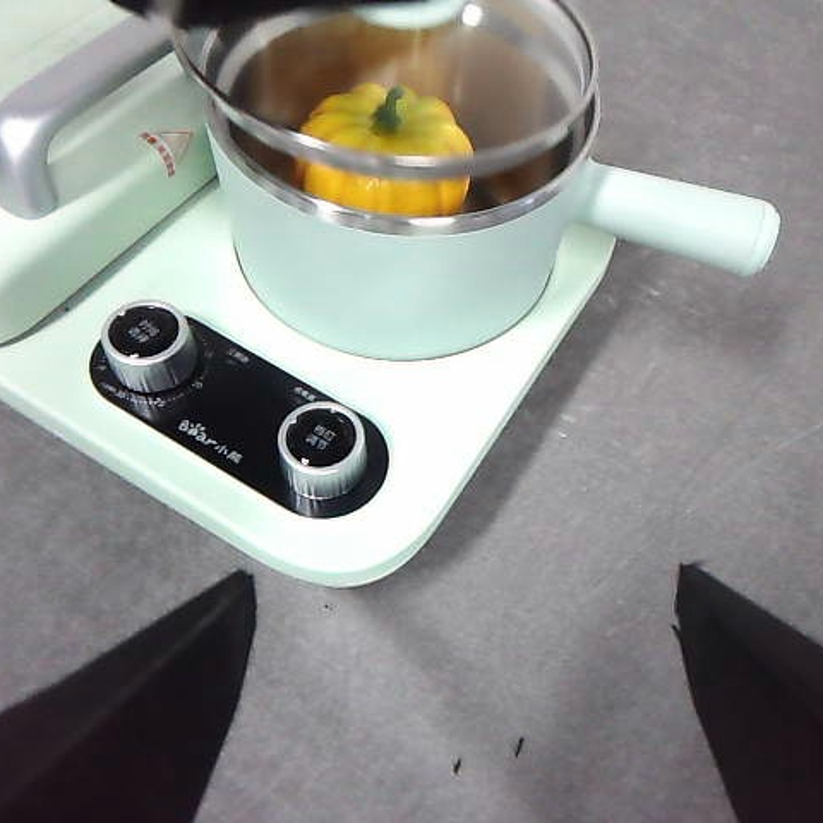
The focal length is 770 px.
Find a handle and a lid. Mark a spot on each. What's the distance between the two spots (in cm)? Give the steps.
Handle: pixel (714, 227), depth ~ 31.6 cm
Lid: pixel (432, 47), depth ~ 35.6 cm
Difference across the image ~ 14.8 cm
Depth difference = 35.6 - 31.6 = 4.0 cm
Distance = sqrt(difference across the image**2 + depth difference**2) = sqrt(14.8**2 + 4.0**2) = 15.3 cm
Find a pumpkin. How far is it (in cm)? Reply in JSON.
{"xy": [393, 120], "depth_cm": 34.4}
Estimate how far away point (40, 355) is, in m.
0.321
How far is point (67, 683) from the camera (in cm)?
8.7
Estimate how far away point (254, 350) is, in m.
0.337
